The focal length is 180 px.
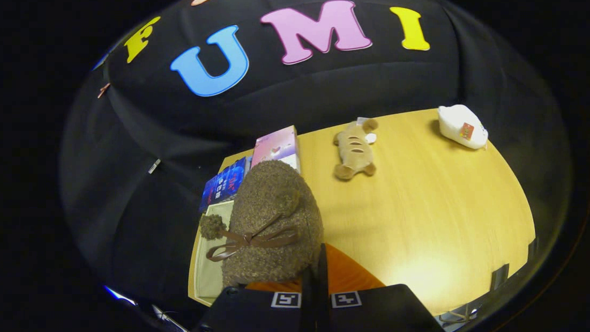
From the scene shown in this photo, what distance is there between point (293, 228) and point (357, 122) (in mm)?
534

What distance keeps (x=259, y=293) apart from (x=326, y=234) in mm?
362

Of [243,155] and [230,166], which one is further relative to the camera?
[243,155]

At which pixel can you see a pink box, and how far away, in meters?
(277, 145), 0.577 meters

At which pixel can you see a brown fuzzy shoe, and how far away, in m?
(272, 223), 0.117 m

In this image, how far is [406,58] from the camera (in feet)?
1.616

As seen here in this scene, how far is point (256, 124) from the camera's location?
782 millimetres

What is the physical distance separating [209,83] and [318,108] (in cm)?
49.3

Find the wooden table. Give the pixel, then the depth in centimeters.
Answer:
[440,218], 28.0 centimeters

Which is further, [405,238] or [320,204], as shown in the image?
[320,204]

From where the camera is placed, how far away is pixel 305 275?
86mm

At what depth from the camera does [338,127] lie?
709 millimetres

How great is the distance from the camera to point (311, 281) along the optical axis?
0.080 metres

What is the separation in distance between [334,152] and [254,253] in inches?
21.28

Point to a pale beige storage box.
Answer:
(208, 280)

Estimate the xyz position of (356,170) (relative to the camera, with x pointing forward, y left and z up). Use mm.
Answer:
(452, -164, -12)

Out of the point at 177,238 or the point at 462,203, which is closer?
the point at 462,203

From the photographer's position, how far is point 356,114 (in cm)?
72.4

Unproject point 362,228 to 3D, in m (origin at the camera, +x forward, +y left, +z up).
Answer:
(0.359, -0.153, -0.166)

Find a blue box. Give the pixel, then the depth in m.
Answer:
[225, 184], 0.624 m

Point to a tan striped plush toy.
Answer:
(355, 149)

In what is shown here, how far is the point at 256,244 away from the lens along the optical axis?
10.5 cm

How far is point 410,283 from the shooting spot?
209 millimetres
